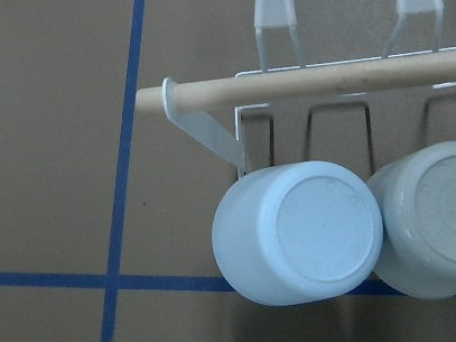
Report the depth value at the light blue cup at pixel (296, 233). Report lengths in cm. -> 21.6cm
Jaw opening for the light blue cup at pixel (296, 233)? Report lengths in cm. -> 5.7cm
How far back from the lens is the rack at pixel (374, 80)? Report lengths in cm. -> 21.3cm
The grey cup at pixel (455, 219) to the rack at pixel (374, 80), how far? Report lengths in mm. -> 64mm
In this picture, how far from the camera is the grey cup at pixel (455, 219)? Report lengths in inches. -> 8.2in
